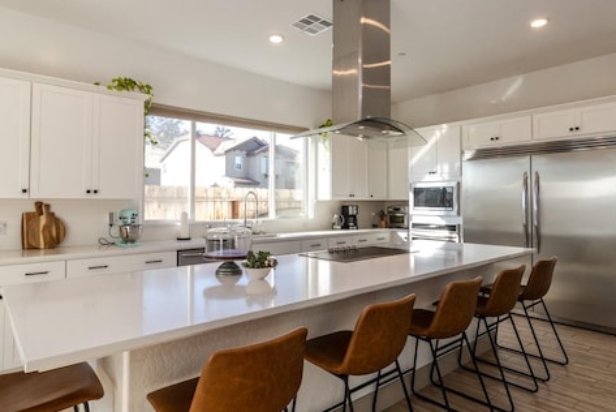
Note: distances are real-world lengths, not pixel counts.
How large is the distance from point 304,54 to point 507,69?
2473 millimetres

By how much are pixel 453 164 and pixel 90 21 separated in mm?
4189

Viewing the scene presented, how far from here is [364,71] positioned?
285 centimetres

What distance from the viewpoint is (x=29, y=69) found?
335 cm

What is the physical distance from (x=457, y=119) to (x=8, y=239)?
531 cm

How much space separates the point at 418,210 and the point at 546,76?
7.21ft

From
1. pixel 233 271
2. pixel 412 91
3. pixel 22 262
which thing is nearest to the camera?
pixel 233 271

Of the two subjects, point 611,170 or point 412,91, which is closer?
point 611,170

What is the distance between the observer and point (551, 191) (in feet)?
13.4

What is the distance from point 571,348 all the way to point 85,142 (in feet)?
15.0

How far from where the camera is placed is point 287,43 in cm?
391

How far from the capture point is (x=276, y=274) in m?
2.20

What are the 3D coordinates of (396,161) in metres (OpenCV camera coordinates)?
(1.31, -0.67, 5.81)

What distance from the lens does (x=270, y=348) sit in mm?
1251

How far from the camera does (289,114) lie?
17.3ft

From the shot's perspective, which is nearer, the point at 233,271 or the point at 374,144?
the point at 233,271

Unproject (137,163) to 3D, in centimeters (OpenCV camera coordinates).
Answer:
(-160, -40, 368)

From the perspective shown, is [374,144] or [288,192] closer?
[374,144]

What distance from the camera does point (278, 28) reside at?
3.55 meters

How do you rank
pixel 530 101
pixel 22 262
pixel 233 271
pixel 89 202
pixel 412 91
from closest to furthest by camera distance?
1. pixel 233 271
2. pixel 22 262
3. pixel 89 202
4. pixel 530 101
5. pixel 412 91

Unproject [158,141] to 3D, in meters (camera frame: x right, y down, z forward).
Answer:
(-1.60, -0.69, 4.20)

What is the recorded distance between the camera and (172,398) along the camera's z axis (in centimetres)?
139

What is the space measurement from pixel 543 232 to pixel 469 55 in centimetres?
205
